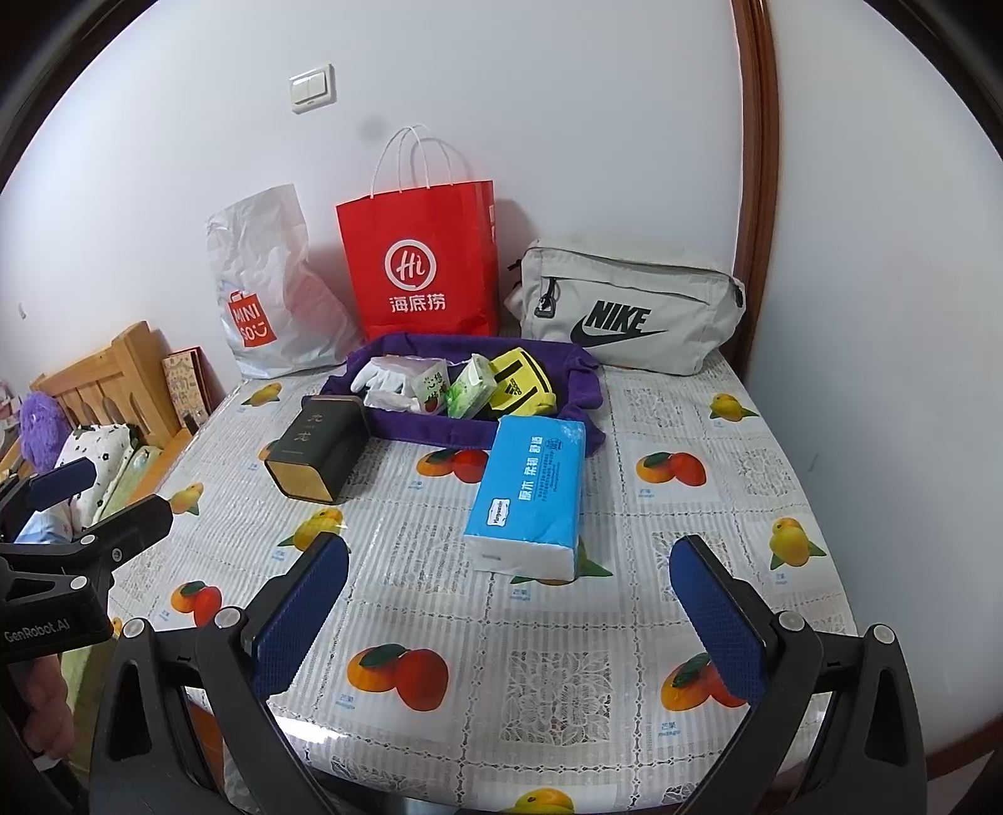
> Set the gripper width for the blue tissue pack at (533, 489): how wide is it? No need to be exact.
86 mm
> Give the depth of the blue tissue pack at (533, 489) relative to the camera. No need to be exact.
318 mm
